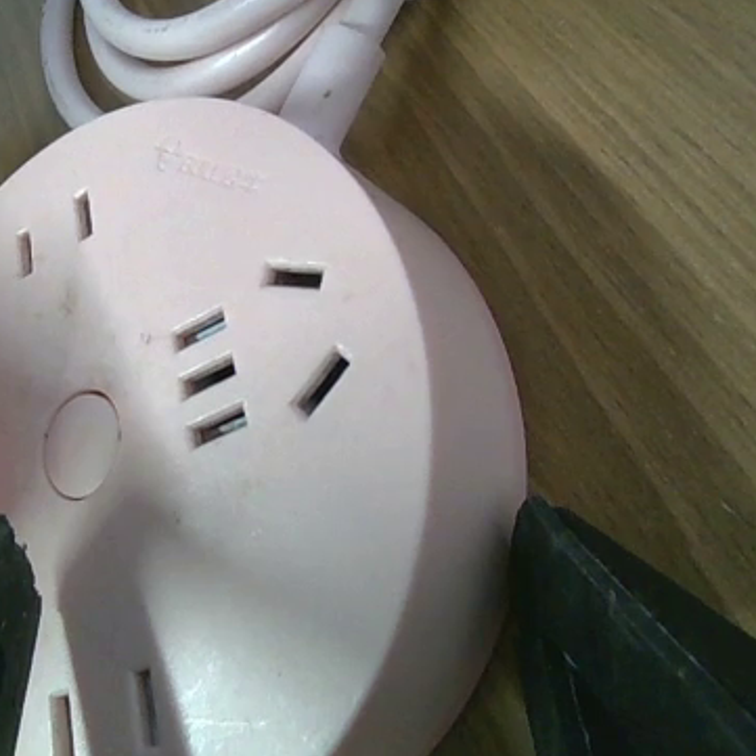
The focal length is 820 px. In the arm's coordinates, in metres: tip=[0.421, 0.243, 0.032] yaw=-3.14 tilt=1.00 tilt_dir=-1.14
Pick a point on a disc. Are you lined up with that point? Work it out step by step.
Disc: pixel (223, 463)
Spot straight below the gripper: (273, 559)
Gap right in the image: about 0.000 m
Gap up in the image: about 0.009 m
Image right, in the arm's axes = (cos(yaw), sin(yaw)) = (cos(-3.14), sin(-3.14)) = (-1.000, -0.002)
Image up, in the arm's axes = (-sin(yaw), cos(yaw)) = (0.002, -1.000)
Move = gap right * image right + gap up * image up = 0.000 * (-1.000, -0.002) + 0.009 * (0.002, -1.000) = (0.000, -0.009) m
Target = tip + move = (0.421, 0.243) + (0.000, -0.009) = (0.421, 0.234) m
Length of the move = sqrt(0.000^2 + (-0.009)^2) = 0.009 m
Lined up (within 0.02 m)? 0.009 < 0.02, so yes
